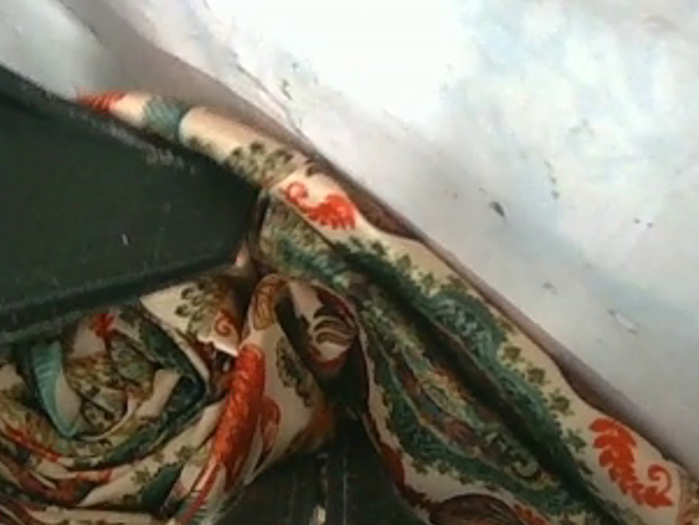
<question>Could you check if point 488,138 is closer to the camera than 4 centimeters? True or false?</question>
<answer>False.</answer>
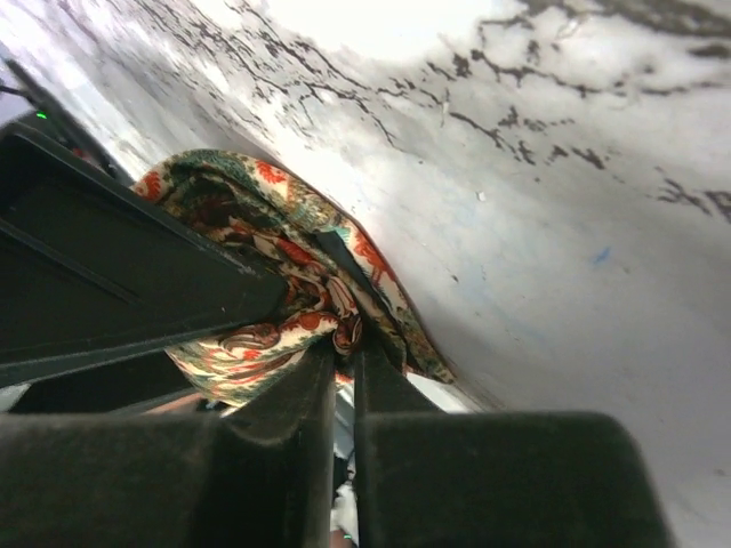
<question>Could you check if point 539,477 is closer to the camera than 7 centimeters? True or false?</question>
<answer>True.</answer>
